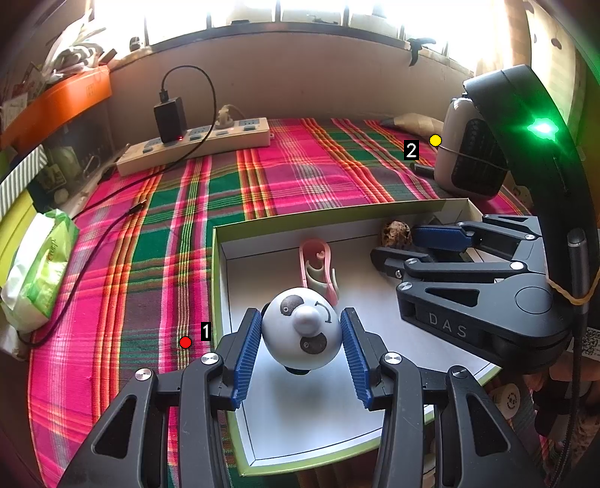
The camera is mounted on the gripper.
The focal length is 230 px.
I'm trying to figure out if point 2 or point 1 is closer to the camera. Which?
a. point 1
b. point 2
a.

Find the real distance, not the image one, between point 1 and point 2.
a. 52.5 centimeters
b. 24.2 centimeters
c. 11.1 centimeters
a.

